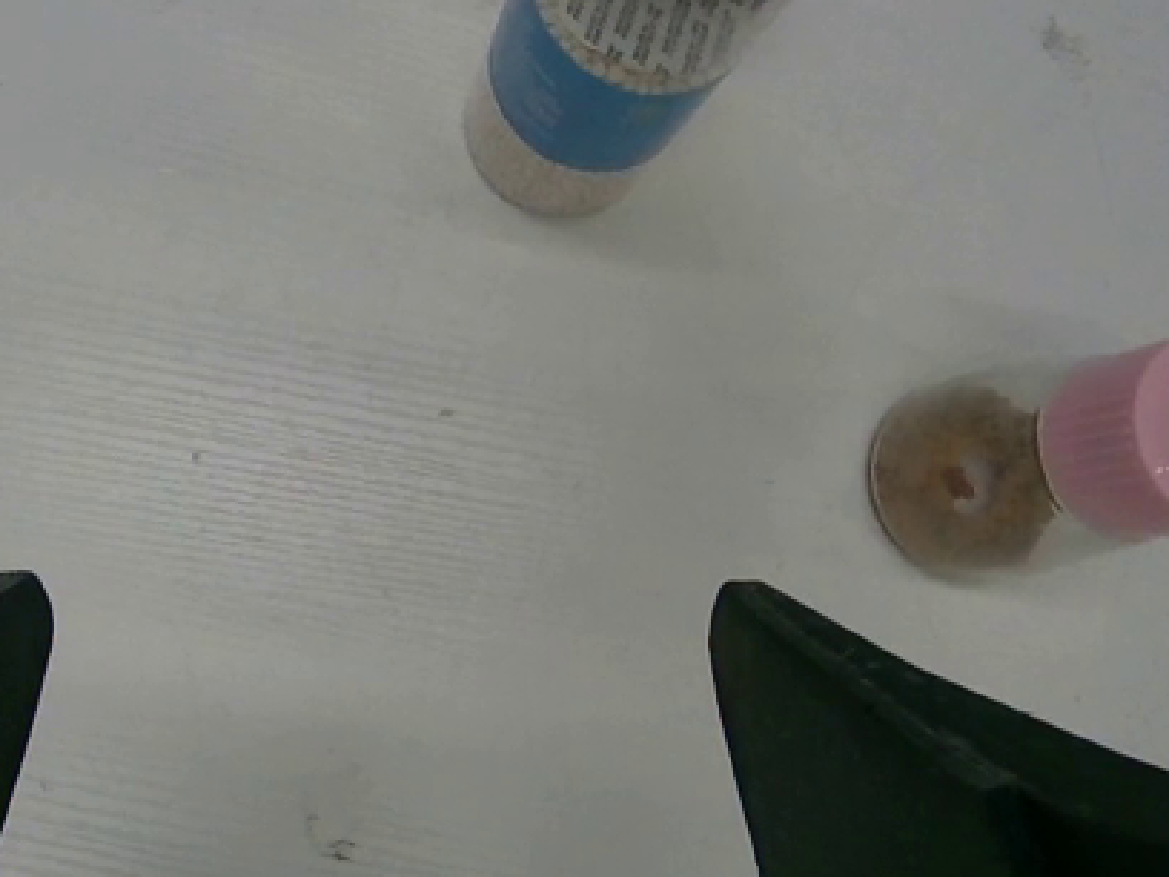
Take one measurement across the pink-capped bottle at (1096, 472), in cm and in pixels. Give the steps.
True size ≈ 4.5 cm
Endpoints: (1076, 366), (1110, 546)
Size in the image = sqrt((1110 - 1076)^2 + (546 - 366)^2) = 183 px
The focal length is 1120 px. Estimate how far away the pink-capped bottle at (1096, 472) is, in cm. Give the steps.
Distance = focal length * true size / size in the image = 1120 * 4.5 / 183 = 27.5 cm
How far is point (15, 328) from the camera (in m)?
0.326
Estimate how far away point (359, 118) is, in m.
0.346
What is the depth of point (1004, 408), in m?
0.301
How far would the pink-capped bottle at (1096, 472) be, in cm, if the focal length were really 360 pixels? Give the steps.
Distance = focal length * true size / size in the image = 360 * 4.5 / 183 = 8.9 cm
